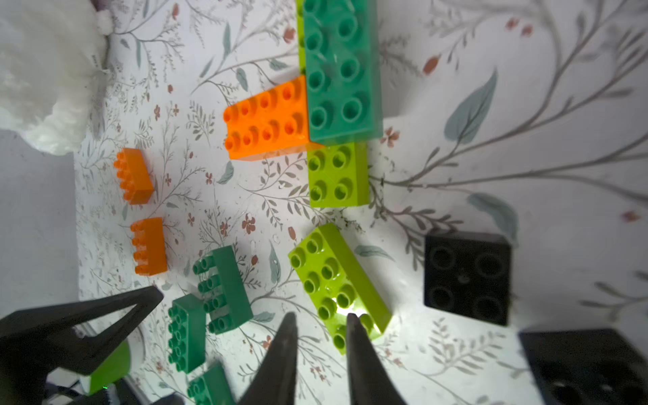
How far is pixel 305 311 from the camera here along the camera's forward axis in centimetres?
16.9

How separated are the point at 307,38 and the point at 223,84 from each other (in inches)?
5.32

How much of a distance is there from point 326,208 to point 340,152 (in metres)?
0.05

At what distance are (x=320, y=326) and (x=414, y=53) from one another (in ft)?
0.56

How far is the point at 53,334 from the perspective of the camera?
156 millimetres

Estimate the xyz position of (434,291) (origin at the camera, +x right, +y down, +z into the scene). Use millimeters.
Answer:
(50, 39, 101)

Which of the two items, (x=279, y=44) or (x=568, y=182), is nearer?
(x=568, y=182)

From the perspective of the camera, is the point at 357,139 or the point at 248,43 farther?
the point at 248,43

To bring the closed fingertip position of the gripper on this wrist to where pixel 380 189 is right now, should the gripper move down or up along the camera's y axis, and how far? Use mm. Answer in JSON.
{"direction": "up", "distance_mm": 56}

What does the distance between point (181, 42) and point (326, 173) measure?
23.6cm

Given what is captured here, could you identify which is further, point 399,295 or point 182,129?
point 182,129

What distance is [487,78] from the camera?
10.5 cm

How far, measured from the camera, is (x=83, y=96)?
342 millimetres

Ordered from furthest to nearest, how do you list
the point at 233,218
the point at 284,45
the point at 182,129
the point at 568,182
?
the point at 182,129 → the point at 233,218 → the point at 284,45 → the point at 568,182

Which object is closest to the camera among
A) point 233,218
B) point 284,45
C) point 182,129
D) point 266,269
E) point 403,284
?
point 403,284

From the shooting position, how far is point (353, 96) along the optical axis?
3.96 inches

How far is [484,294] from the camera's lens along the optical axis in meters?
0.09

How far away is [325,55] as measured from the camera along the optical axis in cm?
10.4

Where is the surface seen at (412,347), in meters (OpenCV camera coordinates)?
(0.052, 0.080, 0.130)

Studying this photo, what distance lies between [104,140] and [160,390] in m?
0.38

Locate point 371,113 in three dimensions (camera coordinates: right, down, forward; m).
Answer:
(0.021, -0.034, 0.097)

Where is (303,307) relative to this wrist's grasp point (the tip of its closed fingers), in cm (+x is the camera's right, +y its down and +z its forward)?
(-1.4, 2.6, 7.5)

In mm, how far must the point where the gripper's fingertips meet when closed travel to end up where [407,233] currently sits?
66

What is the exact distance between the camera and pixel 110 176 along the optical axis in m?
0.38

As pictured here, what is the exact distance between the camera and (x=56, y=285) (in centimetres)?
54.0

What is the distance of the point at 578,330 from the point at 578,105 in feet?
0.28

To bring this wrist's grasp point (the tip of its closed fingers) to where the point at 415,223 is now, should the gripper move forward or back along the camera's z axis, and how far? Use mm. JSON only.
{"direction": "forward", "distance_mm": 30}
